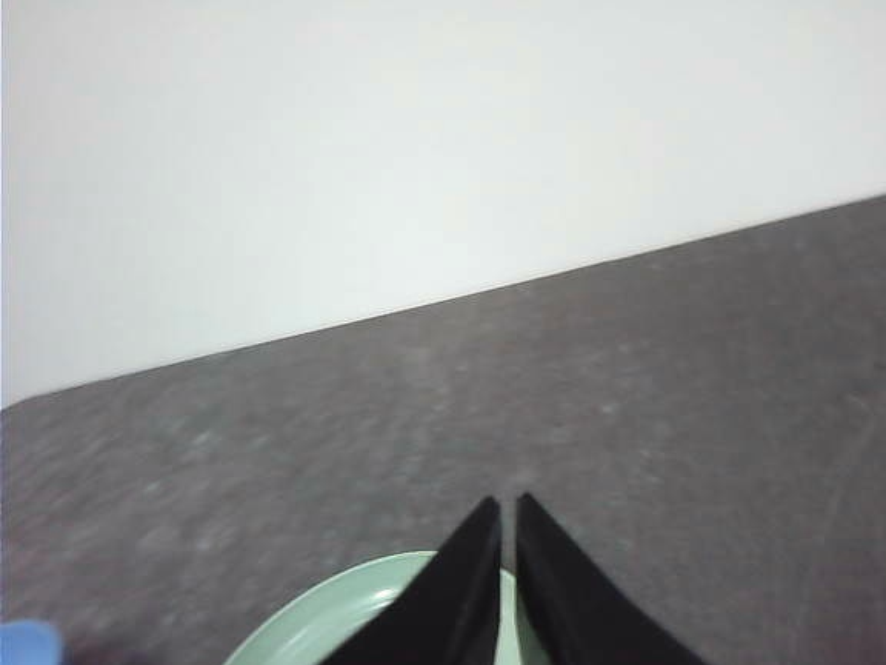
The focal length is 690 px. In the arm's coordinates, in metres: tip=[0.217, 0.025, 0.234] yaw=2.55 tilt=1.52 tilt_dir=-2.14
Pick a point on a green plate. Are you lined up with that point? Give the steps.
Green plate: pixel (323, 616)
Where the gripper would land, going straight down: below the picture
Gap right in the picture: about -0.182 m
Gap up in the picture: about 0.215 m
Picture right, in the arm's axes = (cos(yaw), sin(yaw)) = (cos(2.55), sin(2.55)) = (-0.830, 0.558)
Picture up, in the arm's axes = (-sin(yaw), cos(yaw)) = (-0.558, -0.830)
Move = gap right * picture right + gap up * picture up = -0.182 * (-0.830, 0.558) + 0.215 * (-0.558, -0.830) = (0.031, -0.280) m
Goal = tip + move = (0.217, 0.025) + (0.031, -0.280) = (0.248, -0.255) m
Length of the move = sqrt(0.031^2 + (-0.280)^2) = 0.282 m
Lined up (within 0.02 m)? 0.282 >= 0.02, so no
